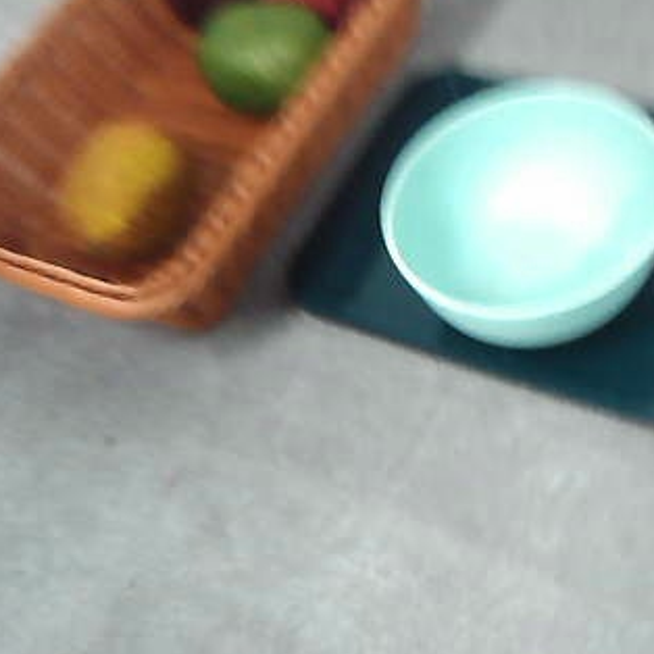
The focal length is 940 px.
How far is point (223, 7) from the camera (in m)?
0.510
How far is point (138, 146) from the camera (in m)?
0.454
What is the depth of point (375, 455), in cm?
41.5
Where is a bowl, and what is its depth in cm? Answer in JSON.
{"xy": [530, 200], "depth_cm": 43.2}
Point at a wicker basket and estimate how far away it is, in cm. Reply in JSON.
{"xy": [109, 55], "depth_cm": 52.5}
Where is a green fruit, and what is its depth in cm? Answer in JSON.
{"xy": [261, 44], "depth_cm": 46.4}
